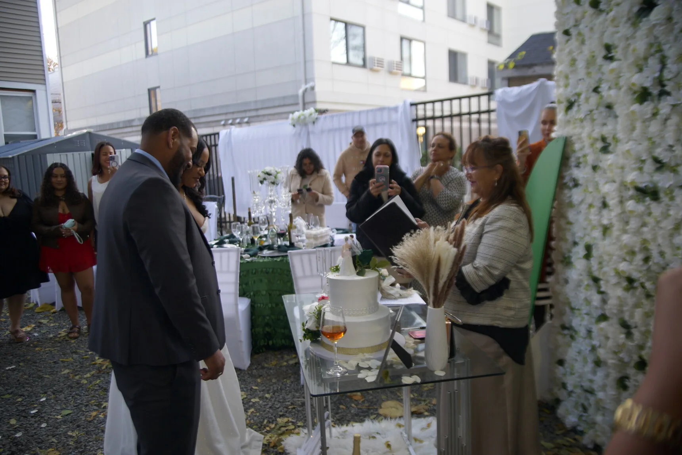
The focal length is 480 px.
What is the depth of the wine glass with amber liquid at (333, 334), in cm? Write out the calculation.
Endpoints: (332, 306), (333, 377)
True size ≈ 27.0 cm
Apparent size = √((333 - 332)² + (377 - 306)²) = 71 px
Depth = focal length × true size / apparent size = 480 × 27.0 / 71 = 182.5 cm
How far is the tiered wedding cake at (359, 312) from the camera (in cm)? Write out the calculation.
Endpoints: (355, 274), (365, 353)
True size ≈ 31.2 cm
Apparent size = √((365 - 355)² + (353 - 274)²) = 80 px
Depth = focal length × true size / apparent size = 480 × 31.2 / 80 = 187.2 cm
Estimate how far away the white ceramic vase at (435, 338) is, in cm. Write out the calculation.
Endpoints: (436, 308), (436, 371)
True size ≈ 22.7 cm
Apparent size = 371 - 308 = 63 px
Depth = focal length × true size / apparent size = 480 × 22.7 / 63 = 173.0 cm
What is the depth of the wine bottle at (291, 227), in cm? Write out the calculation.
Endpoints: (290, 213), (291, 245)
True size ≈ 31.6 cm
Apparent size = √((291 - 290)² + (245 - 213)²) = 32 px
Depth = focal length × true size / apparent size = 480 × 31.6 / 32 = 474.0 cm
